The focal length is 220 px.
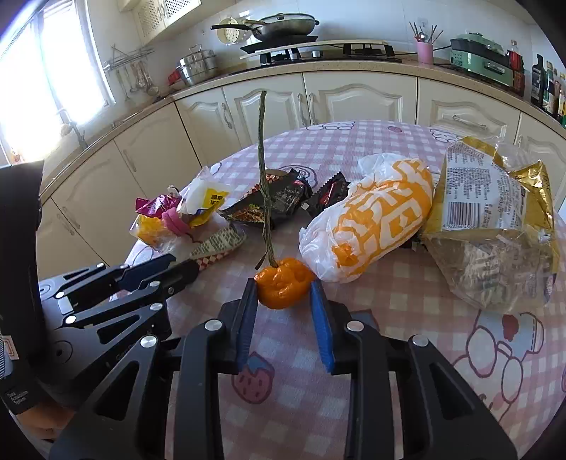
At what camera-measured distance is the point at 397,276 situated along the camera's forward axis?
13.5 centimetres

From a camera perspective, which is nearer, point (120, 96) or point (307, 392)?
point (307, 392)

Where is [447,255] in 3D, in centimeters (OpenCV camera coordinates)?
(10.4, 1.6, 10.8)

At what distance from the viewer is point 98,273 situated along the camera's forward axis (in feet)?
0.400

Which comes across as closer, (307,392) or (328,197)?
(307,392)

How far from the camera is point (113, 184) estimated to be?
33.87 inches

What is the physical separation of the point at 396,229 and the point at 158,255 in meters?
0.210

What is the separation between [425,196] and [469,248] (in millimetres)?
45

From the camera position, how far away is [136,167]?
0.957m

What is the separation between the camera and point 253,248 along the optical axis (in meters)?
0.180

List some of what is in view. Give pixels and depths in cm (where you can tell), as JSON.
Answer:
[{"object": "checked table", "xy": [388, 318], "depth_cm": 11.7}, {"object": "long stem", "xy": [262, 168]}, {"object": "white-and-orange plastic bag", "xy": [374, 212], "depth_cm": 11.3}, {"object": "clear-and-gold packet", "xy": [495, 219]}, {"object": "soft orange fruit", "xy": [283, 283], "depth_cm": 11.9}]

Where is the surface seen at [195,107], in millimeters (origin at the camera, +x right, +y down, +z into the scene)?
(-481, -678, 1001)

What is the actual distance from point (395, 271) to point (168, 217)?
190 mm

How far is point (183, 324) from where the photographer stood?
14.0cm

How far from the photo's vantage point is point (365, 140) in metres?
0.272

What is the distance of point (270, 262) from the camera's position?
0.132 meters

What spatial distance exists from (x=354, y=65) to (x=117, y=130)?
1.104 metres

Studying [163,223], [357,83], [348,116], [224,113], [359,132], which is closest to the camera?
[163,223]
